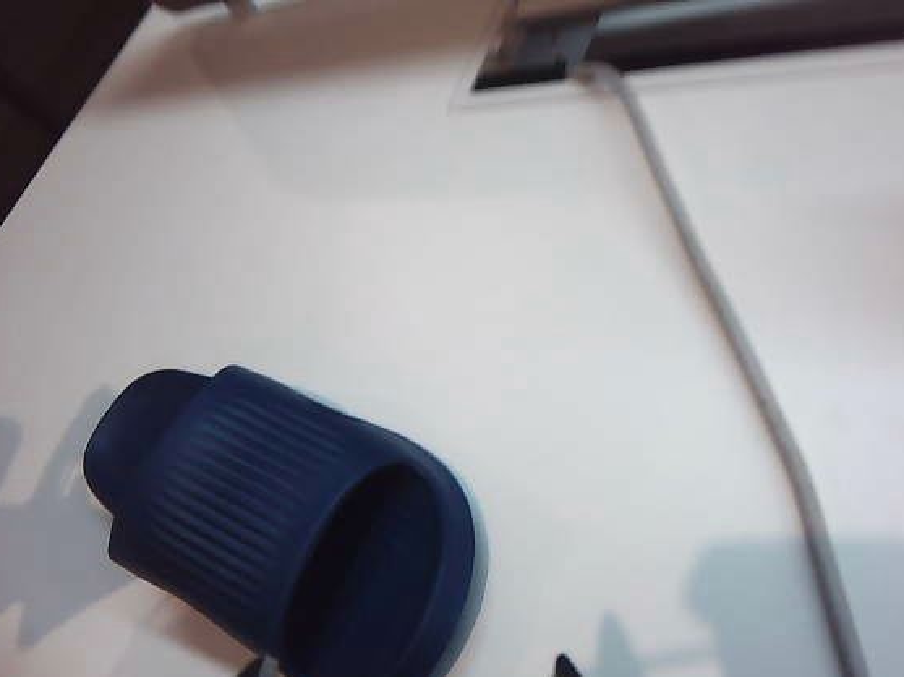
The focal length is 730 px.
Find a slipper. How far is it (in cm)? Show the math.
Location: (300, 522)
Edge pixels: (219, 624), (357, 420)
Size in pixels = √((357 - 219)² + (624 - 420)²) = 246 px
True size ≈ 10.0 cm
Distance from the camera = focal length · true size / size in pixels = 730 · 10.0 / 246 = 29.7 cm
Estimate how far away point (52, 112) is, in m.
2.81
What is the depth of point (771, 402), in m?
0.28
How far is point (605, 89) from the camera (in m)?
0.42
